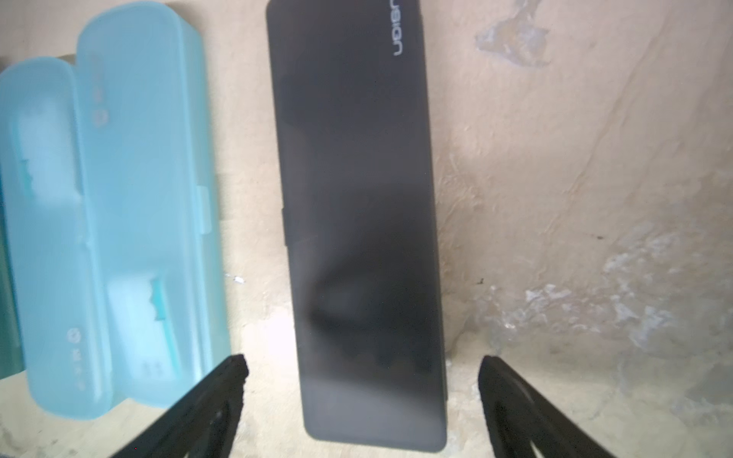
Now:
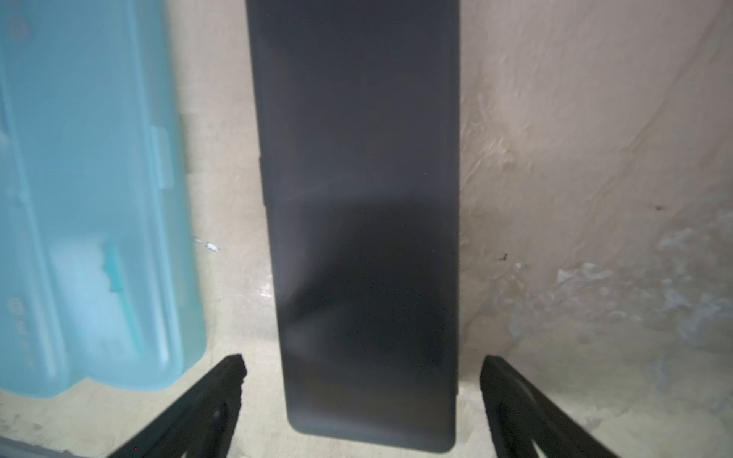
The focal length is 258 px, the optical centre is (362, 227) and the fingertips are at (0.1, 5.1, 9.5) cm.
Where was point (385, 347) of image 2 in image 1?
[385, 360]
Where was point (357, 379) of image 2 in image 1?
[363, 389]
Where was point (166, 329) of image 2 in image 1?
[200, 351]
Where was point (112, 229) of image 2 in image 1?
[159, 266]
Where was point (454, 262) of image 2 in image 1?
[434, 280]
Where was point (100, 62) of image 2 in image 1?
[160, 138]
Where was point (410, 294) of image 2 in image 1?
[403, 314]
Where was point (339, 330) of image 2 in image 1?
[345, 346]
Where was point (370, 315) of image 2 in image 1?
[372, 333]
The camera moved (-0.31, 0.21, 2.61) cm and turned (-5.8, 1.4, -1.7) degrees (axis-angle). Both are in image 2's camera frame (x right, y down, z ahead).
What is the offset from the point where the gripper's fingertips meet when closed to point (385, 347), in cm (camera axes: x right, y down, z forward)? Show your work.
Match in image 1: (385, 360)
Lens distortion: small, but non-square pixels can throw off triangulation
Estimated depth ≈ 10.3 cm
Right of the camera ≈ 0.9 cm
Down from the camera ≈ 4.5 cm
From the fingertips = (right, down, depth) - fingertips = (0.9, 4.5, 10.3) - (0.1, 5.1, 9.5) = (0.8, -0.6, 0.8) cm
Is that point where the fingertips would close? maybe
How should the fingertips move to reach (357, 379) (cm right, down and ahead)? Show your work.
Match in image 1: (363, 389)
Lens distortion: small, but non-square pixels can throw off triangulation
Estimated depth ≈ 10.7 cm
Right of the camera ≈ -0.2 cm
Down from the camera ≈ 5.9 cm
From the fingertips = (right, down, depth) - fingertips = (-0.2, 5.9, 10.7) - (0.1, 5.1, 9.5) = (-0.3, 0.8, 1.2) cm
Is that point where the fingertips would close? maybe
